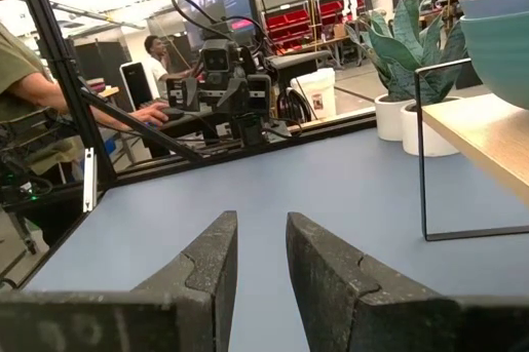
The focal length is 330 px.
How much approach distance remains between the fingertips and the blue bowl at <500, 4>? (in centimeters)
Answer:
The blue bowl at <500, 4>: 11.0 centimeters.
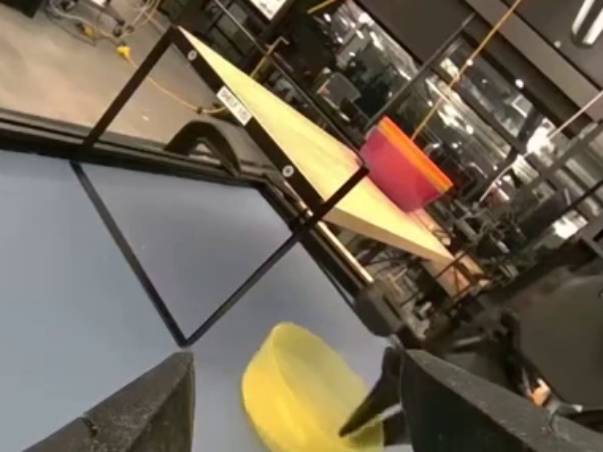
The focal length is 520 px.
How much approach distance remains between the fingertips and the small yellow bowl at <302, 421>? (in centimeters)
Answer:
The small yellow bowl at <302, 421>: 22.4 centimeters.
